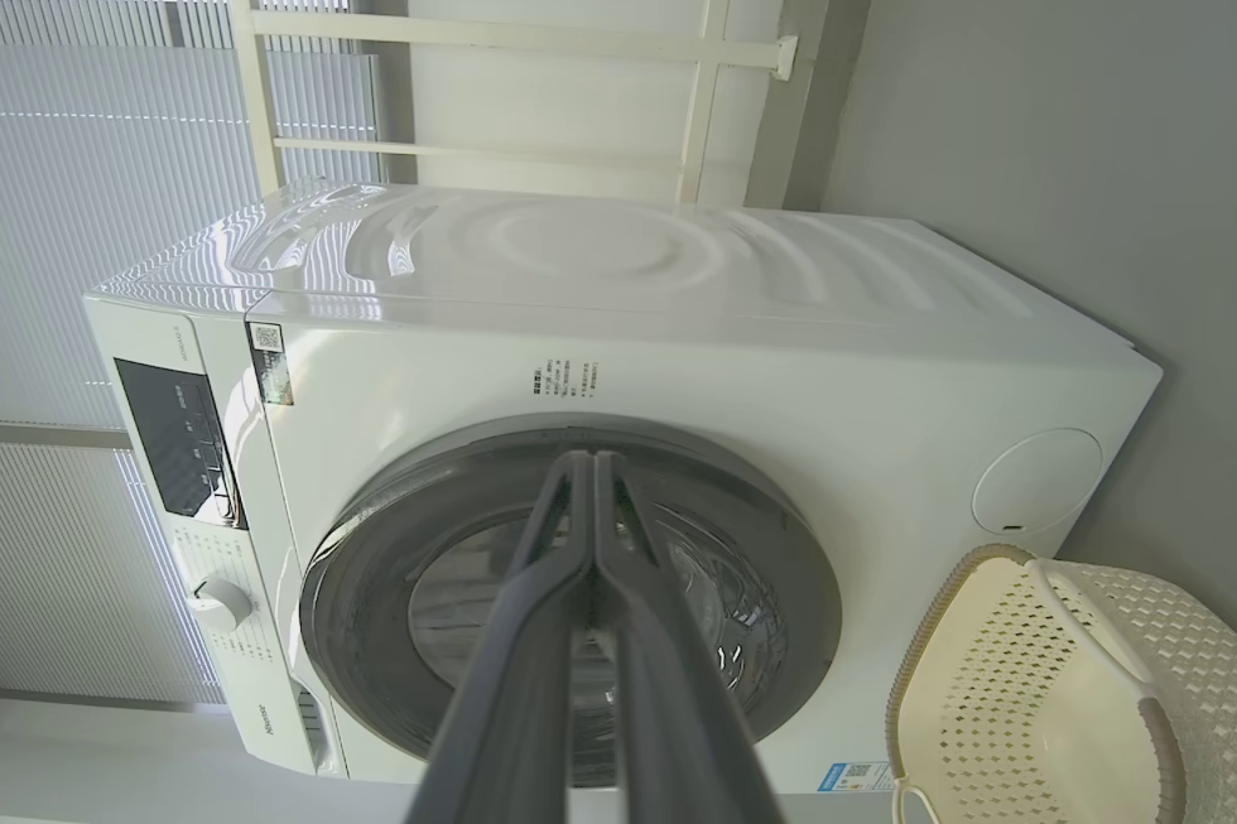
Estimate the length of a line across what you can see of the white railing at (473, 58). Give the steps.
Physical size ≈ 92.7 cm
Opposite edges: (237, 58), (793, 58)
Size in the image = 793 - 237 = 556 px
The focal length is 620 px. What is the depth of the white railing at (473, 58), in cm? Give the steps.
Depth = focal length * physical size / size in the image = 620 * 92.7 / 556 = 103.4 cm
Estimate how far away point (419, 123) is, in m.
1.15
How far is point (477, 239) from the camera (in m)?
0.57
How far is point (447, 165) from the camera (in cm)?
118.1
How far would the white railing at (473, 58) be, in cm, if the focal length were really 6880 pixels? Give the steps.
Depth = focal length * physical size / size in the image = 6880 * 92.7 / 556 = 1147.1 cm
